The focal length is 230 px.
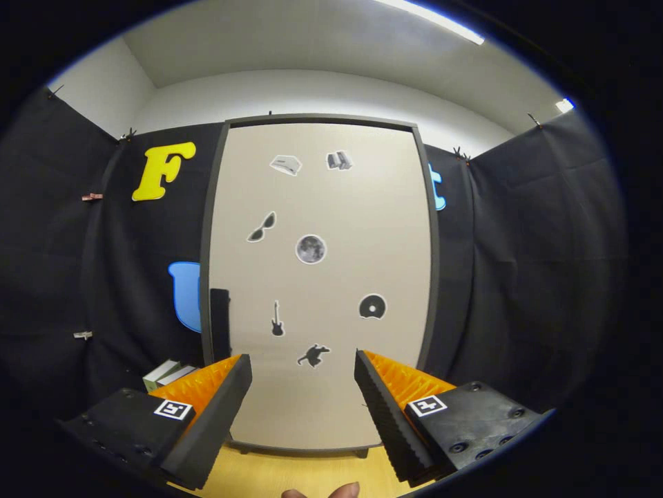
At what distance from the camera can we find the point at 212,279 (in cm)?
31.3

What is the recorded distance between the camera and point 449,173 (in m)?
0.845

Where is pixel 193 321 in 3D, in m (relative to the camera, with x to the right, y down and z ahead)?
(-0.433, 0.266, 0.589)

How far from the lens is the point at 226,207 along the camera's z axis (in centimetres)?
32.4

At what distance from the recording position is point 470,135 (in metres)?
1.020

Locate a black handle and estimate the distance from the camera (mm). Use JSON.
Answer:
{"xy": [219, 324], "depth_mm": 301}

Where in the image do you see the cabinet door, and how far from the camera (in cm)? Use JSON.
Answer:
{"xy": [321, 277], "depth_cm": 32.6}

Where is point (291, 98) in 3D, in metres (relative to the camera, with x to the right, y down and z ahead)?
(-0.157, -0.813, 0.826)

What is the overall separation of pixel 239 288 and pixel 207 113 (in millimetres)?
976

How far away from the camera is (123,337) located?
520mm

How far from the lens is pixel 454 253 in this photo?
2.773ft

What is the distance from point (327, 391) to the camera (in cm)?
30.8

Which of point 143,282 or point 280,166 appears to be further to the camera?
point 143,282

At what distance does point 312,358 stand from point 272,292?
135mm

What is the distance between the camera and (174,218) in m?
0.641

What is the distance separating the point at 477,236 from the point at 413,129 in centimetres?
73.2

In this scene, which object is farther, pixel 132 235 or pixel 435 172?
pixel 435 172

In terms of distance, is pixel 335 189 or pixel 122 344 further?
pixel 122 344

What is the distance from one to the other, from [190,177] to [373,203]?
68.7cm
